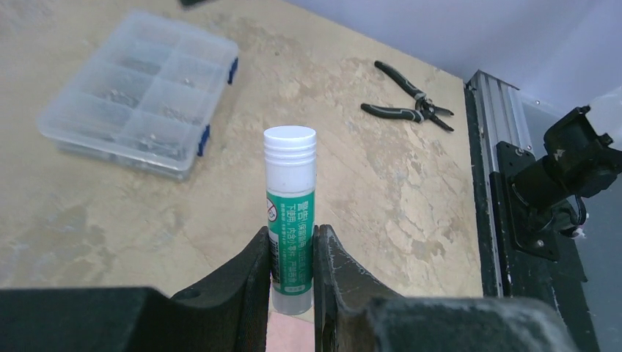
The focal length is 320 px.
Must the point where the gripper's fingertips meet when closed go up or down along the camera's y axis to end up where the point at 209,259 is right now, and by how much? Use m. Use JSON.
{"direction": "down", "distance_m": 0.053}

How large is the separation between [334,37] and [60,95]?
425mm

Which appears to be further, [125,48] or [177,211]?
[125,48]

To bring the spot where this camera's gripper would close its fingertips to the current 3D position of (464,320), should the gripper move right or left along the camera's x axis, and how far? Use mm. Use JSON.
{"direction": "right", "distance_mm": 23}

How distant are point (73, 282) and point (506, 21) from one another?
73.0cm

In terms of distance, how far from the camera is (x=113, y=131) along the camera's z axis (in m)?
0.296

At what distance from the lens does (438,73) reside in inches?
24.03

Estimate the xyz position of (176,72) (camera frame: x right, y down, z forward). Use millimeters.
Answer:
(-159, -121, 357)

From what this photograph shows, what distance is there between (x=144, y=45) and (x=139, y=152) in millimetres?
155

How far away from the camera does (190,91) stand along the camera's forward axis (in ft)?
1.135

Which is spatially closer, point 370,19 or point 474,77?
point 370,19

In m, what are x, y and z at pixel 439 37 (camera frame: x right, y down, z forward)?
(0.244, -0.279, 0.615)

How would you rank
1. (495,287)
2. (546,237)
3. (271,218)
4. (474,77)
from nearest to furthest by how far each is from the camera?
1. (271,218)
2. (495,287)
3. (546,237)
4. (474,77)

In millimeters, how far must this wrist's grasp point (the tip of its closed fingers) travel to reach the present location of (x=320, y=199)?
225

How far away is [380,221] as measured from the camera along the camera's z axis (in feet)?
1.255

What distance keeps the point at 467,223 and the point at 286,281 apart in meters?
0.369

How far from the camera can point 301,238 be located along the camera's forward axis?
0.125 metres

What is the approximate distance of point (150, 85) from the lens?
1.103 ft

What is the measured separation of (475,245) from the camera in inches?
16.13

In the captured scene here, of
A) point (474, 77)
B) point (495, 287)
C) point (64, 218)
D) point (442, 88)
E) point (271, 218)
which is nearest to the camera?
point (271, 218)

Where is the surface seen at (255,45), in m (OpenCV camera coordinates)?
(-0.093, -0.207, 0.487)

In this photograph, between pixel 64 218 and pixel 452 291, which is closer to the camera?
pixel 64 218

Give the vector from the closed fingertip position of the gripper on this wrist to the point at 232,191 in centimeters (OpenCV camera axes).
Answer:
(-8.3, -1.1, 19.6)

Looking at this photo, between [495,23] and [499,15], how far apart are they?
15 millimetres

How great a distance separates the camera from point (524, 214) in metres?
0.450

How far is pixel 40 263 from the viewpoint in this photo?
10.09 inches

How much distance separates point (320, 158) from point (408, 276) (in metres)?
0.176
